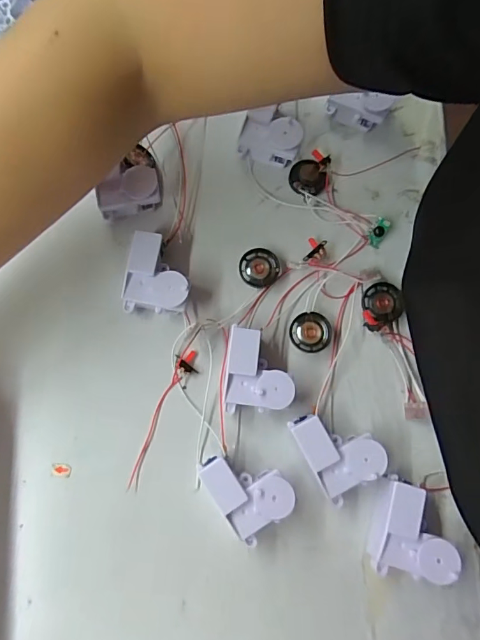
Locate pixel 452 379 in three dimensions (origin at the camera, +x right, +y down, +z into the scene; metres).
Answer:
(0.125, 0.036, 0.279)

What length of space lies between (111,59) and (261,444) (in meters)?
0.221

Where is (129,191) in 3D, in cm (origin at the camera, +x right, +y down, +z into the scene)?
(-7.3, -8.2, 27.6)

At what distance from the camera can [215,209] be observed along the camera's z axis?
0.983 feet

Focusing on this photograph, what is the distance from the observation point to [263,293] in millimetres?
289

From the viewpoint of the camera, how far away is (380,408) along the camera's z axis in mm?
288

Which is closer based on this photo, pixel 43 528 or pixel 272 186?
pixel 43 528

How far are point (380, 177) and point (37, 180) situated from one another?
0.224 m

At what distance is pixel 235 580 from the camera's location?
26.0 cm

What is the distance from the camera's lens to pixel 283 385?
0.259 m

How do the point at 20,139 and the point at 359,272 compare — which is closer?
the point at 20,139

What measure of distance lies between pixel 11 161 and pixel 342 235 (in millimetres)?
206

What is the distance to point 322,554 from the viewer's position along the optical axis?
268 mm

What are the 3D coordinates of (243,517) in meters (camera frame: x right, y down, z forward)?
(0.000, 0.111, 0.248)

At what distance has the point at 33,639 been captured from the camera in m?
0.241

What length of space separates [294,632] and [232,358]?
0.162 m

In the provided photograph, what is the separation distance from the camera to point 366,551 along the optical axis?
0.266 metres

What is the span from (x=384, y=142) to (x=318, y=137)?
4.6cm

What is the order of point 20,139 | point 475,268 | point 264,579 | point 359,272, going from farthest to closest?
point 359,272
point 264,579
point 475,268
point 20,139

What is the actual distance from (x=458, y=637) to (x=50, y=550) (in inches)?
9.54

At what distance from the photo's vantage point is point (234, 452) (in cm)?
27.1

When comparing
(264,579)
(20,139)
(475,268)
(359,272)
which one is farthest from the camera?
(359,272)

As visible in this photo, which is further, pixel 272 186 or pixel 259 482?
pixel 272 186
